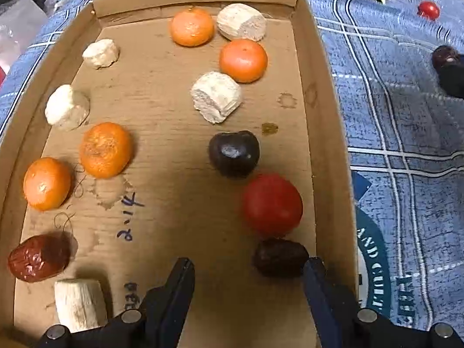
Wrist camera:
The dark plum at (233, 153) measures 27 millimetres across.
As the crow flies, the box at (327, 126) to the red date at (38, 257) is 175 millimetres.
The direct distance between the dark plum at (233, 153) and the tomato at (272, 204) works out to 35 millimetres.
